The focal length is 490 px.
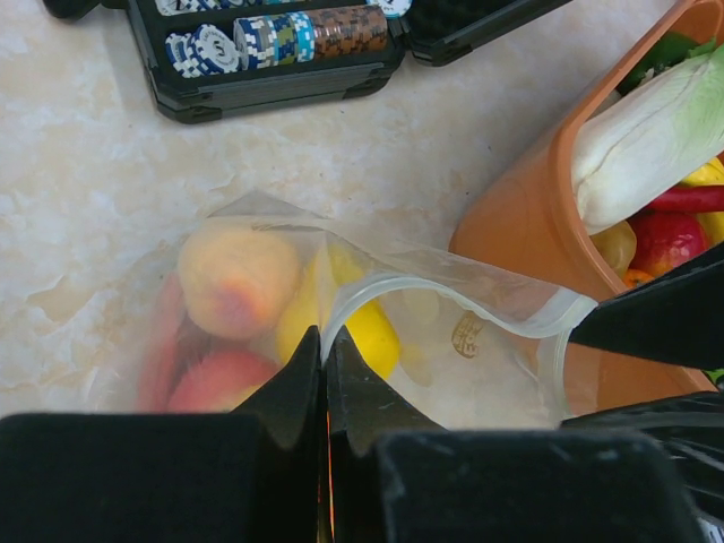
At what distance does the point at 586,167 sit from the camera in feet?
1.03

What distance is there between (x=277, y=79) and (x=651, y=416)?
1.068 ft

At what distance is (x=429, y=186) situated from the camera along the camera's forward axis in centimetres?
46.1

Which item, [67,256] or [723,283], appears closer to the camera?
[723,283]

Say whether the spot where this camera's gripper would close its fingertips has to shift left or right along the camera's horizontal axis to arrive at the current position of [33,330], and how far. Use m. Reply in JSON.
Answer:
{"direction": "left", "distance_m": 0.213}

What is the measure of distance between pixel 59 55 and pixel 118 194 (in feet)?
0.40

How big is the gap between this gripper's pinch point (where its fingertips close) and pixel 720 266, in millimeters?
153

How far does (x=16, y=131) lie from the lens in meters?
0.34

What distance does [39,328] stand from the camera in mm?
317

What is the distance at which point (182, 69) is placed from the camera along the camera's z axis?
345 mm

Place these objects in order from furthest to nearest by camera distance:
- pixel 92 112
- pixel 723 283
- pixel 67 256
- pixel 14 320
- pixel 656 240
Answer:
1. pixel 656 240
2. pixel 92 112
3. pixel 67 256
4. pixel 14 320
5. pixel 723 283

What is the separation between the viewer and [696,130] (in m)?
0.34

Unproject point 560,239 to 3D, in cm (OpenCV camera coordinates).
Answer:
(11.7, -1.9, 29.8)

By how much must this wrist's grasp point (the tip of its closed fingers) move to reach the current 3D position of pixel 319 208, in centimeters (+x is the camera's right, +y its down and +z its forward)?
(-2.6, -7.3, 26.6)

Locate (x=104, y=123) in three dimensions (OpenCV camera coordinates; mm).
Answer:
(-200, -115, 364)

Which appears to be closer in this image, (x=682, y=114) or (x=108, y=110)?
(x=682, y=114)

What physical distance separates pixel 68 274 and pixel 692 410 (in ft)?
1.18

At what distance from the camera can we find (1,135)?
335 mm

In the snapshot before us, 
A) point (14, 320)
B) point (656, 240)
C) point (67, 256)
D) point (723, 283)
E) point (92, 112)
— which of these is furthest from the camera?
point (656, 240)

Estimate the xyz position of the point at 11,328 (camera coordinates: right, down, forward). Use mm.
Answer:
(-236, 39, 311)

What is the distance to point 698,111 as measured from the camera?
34.3 cm

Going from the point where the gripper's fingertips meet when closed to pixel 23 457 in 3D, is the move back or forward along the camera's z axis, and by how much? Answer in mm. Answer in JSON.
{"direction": "back", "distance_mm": 118}

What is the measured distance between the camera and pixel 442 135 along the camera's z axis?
1.575 ft

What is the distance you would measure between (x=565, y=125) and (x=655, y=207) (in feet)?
0.65

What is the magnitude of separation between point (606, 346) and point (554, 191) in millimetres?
108

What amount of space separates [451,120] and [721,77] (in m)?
0.21
